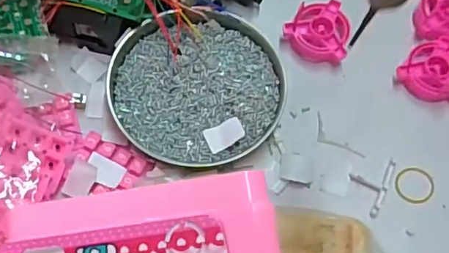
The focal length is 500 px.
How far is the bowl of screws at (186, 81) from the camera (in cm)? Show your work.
Edge pixels: (106, 89), (286, 89)
Real size ≈ 14.1 cm
Size in pixels = 286 - 106 = 180 px
Distance from the camera = focal length · real size / size in pixels = 500 · 14.1 / 180 = 39.2 cm
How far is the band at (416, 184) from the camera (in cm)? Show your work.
Edge pixels: (394, 185), (435, 185)
Real size ≈ 3.1 cm
Size in pixels = 435 - 394 = 41 px
Distance from the camera = focal length · real size / size in pixels = 500 · 3.1 / 41 = 37.8 cm
